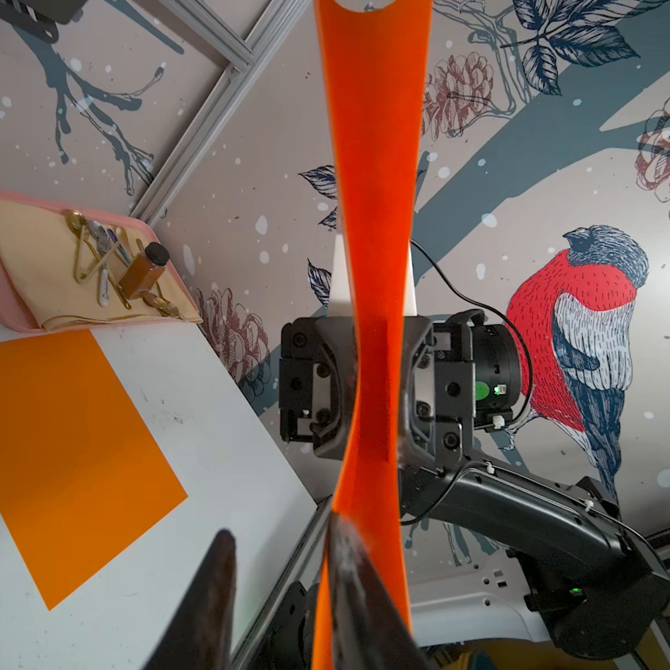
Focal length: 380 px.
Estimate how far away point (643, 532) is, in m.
0.577
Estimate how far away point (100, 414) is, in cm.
53.2
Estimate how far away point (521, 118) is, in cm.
56.5
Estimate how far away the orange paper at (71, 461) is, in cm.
46.5
